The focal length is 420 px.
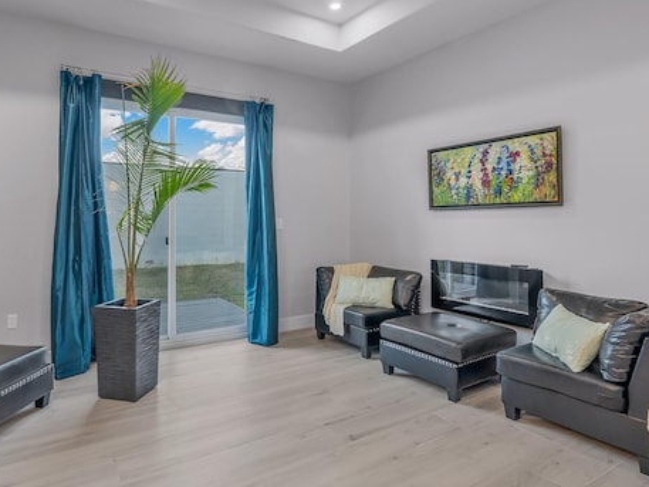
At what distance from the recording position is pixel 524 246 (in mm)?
3824

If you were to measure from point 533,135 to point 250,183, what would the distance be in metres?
2.65

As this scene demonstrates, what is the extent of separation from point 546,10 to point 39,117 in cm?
429

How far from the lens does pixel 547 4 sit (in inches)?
141

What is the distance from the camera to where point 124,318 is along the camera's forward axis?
2.93 metres

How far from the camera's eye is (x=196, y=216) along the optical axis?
440cm

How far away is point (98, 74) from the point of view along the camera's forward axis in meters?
3.55

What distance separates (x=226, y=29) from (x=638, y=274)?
3.73 m

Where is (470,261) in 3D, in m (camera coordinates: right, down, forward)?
(1.36, 0.17, 4.21)

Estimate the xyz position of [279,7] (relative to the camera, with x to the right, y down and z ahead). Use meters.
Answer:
(-0.43, -2.19, 3.86)

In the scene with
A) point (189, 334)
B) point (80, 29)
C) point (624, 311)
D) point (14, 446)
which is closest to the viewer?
point (14, 446)

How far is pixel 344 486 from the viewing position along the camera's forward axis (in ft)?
7.06

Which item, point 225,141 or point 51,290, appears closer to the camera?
point 51,290

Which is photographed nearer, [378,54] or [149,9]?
[149,9]

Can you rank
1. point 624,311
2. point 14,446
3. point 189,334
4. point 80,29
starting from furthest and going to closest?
1. point 189,334
2. point 80,29
3. point 624,311
4. point 14,446

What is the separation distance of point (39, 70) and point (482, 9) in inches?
148

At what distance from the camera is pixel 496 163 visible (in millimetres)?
3953

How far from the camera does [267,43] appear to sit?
4.02m

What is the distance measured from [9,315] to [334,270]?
3107 millimetres

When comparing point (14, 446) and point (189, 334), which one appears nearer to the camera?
point (14, 446)

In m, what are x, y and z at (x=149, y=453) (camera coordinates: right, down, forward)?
(-0.99, 1.18, 2.32)

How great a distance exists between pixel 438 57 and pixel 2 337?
4800 mm

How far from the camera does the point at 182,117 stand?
14.0ft
